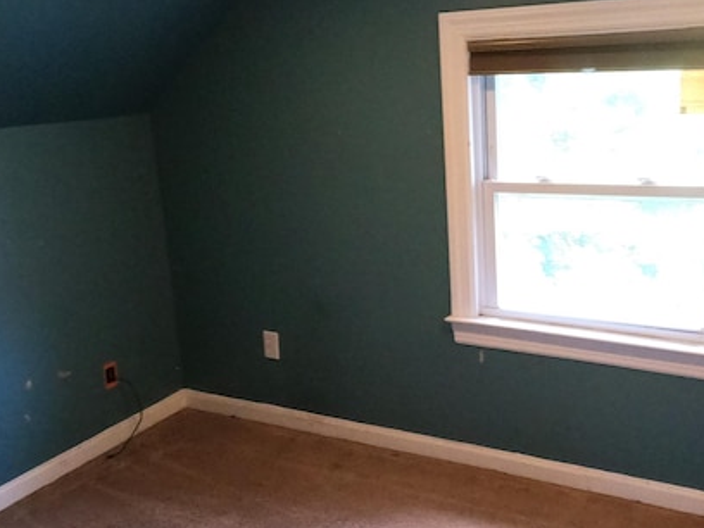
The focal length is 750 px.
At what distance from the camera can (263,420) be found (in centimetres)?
324

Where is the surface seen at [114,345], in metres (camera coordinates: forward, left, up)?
(3.14, 0.95, -0.33)

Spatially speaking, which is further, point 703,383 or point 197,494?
point 197,494

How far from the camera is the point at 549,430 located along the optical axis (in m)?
2.57

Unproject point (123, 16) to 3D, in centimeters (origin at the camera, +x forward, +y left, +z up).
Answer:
(248, 74, 80)

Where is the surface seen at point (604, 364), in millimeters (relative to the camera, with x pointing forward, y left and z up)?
(2404, -826, -330)

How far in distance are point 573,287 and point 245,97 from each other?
4.62ft

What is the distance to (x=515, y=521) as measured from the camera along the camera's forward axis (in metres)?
2.41

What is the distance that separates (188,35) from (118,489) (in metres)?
1.67

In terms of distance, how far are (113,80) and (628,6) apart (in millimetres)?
1814

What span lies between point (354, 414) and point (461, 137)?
1.20 m

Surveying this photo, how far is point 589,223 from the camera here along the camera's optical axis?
7.82 ft

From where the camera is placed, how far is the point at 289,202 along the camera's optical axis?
9.54 ft

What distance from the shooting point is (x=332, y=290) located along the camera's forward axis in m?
2.91

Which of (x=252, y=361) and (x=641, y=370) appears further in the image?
(x=252, y=361)

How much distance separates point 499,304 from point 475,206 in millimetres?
363

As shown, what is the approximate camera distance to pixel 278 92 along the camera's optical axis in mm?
2795

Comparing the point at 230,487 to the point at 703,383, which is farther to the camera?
the point at 230,487

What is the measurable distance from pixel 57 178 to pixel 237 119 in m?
0.68

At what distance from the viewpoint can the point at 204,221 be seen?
3.16 meters

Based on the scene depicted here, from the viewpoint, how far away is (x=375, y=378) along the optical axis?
9.52 feet
